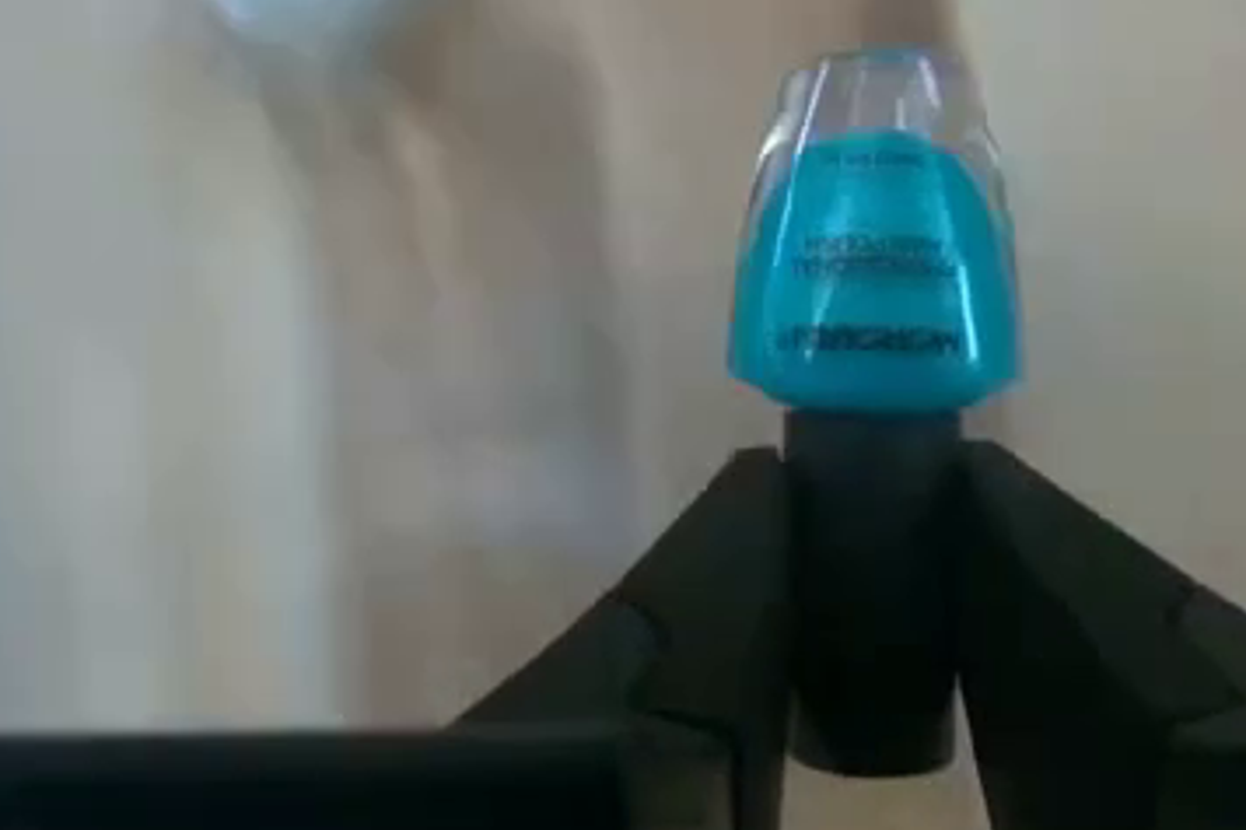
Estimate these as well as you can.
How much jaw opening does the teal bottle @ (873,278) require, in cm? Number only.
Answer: 2
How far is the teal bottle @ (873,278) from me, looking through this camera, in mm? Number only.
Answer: 95
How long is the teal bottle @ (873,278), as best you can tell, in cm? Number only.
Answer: 3
